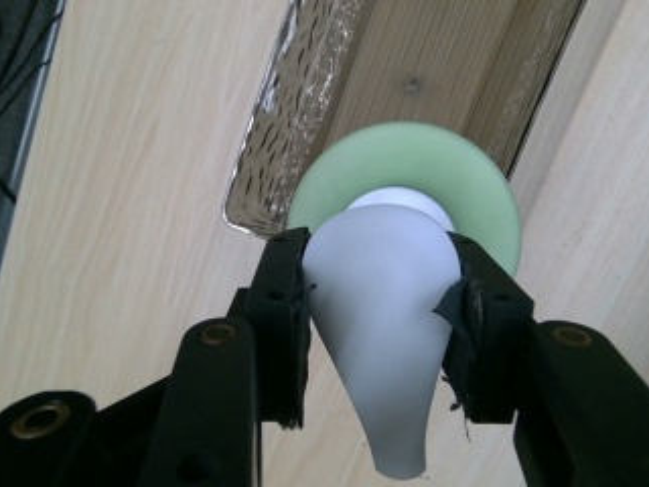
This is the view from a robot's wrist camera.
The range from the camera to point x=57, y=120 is 39.2 centimetres.
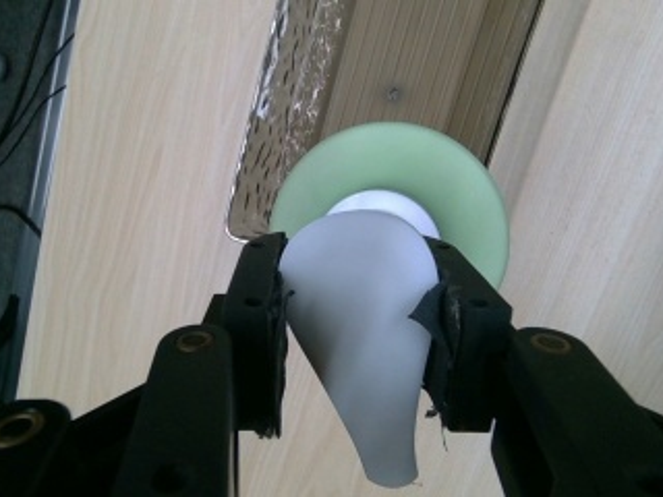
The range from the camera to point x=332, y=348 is 9.3 centimetres.
